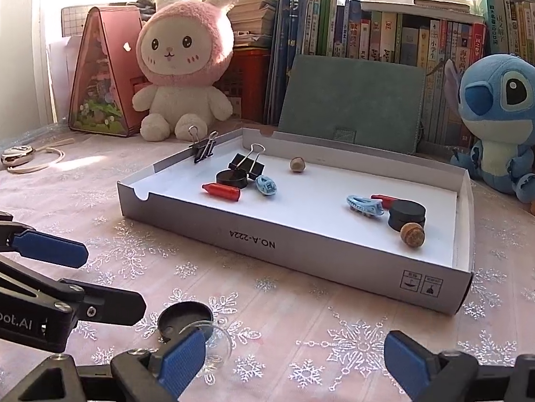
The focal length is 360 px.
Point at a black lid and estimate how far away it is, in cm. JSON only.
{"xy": [404, 212], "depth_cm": 29.7}
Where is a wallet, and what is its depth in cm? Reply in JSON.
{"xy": [354, 101], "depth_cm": 50.3}
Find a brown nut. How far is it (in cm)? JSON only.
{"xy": [413, 234], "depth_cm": 27.5}
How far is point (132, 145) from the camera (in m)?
0.501
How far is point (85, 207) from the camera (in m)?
0.322
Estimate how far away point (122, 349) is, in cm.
18.2
